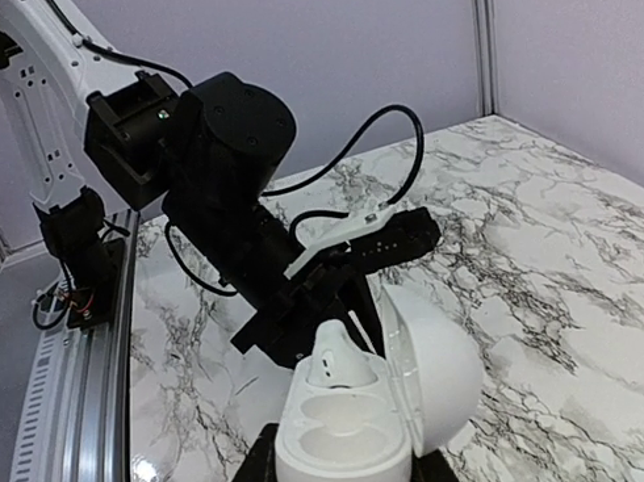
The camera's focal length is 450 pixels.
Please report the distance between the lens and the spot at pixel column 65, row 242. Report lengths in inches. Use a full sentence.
The z-distance from the camera to the spot at pixel column 65, row 242 is 19.9 in.
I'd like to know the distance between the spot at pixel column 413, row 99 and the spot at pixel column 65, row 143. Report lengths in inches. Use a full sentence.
Between the spot at pixel column 413, row 99 and the spot at pixel column 65, row 143, the distance is 24.7 in.
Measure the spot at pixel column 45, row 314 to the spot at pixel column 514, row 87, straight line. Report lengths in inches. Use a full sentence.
The Euclidean distance from the spot at pixel column 45, row 314 to the spot at pixel column 514, row 87 measures 35.1 in.
